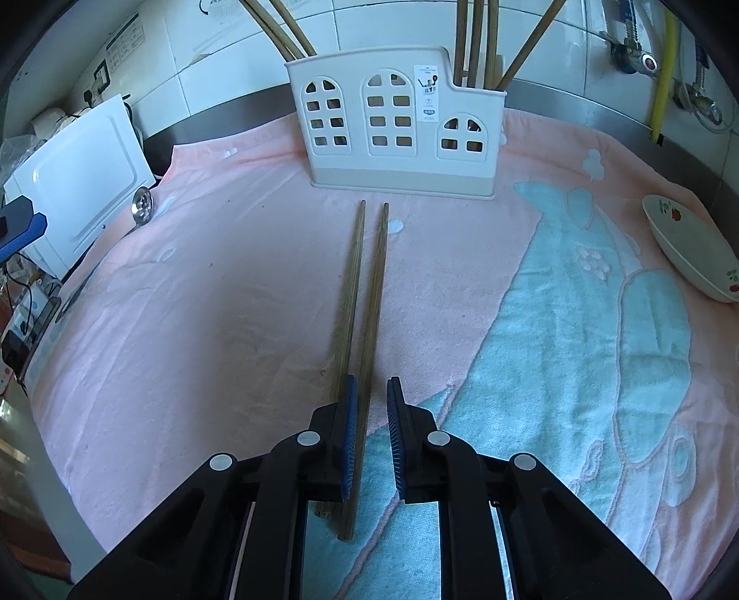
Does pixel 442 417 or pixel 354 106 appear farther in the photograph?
pixel 354 106

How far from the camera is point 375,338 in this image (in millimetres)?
155

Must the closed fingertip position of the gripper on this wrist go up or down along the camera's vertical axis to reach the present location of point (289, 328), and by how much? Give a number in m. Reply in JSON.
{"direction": "up", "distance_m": 0.028}

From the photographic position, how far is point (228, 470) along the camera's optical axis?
0.203 feet

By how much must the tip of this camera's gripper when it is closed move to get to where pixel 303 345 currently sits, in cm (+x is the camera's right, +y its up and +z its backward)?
(-3.8, 1.9, -2.7)

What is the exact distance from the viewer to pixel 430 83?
0.164 metres

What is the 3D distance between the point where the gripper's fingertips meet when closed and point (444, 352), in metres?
0.045

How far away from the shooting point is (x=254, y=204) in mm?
274

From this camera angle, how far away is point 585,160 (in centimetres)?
24.5

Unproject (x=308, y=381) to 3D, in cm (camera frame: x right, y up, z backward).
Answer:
(-3.1, -3.5, -14.2)

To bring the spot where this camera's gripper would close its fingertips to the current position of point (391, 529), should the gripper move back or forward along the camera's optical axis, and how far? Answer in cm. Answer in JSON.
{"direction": "back", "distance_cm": 3.5}

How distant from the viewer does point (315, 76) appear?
0.593 ft

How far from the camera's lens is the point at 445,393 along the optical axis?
13.1cm

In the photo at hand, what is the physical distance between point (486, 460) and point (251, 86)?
53.2 centimetres

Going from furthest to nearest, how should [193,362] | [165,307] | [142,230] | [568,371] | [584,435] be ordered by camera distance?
[142,230], [165,307], [193,362], [568,371], [584,435]

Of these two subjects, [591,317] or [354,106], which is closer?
[591,317]

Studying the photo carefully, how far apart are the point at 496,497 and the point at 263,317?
0.159m

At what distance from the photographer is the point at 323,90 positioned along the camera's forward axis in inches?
7.53

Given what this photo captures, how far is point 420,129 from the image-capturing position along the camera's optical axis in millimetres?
200

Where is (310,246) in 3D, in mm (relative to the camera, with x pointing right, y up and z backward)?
(-45, 52, -212)

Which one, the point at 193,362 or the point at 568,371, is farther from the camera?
the point at 193,362

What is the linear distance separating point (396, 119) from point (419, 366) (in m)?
0.199

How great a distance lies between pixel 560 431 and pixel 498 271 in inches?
4.41

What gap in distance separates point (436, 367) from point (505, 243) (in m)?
0.121

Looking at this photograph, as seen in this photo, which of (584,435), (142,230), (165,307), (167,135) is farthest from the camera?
(167,135)

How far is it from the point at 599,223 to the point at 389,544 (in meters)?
0.318

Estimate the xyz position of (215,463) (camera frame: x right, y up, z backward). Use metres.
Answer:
(-0.043, -0.042, -0.064)
